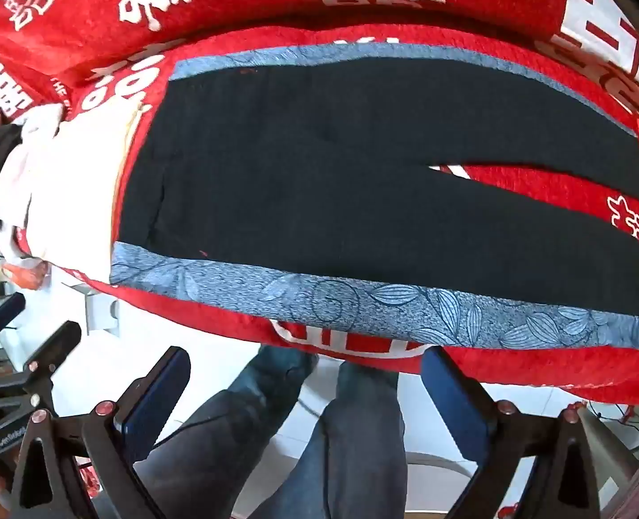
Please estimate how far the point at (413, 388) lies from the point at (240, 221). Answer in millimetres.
The point at (413, 388) and the point at (240, 221) are 698 millimetres apart.
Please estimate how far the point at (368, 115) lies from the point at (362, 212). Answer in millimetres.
The point at (368, 115) and the point at (362, 212) are 112 millimetres apart.
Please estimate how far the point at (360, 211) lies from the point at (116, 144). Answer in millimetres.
The point at (360, 211) and the point at (116, 144) are 404 millimetres apart.
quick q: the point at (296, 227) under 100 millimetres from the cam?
no
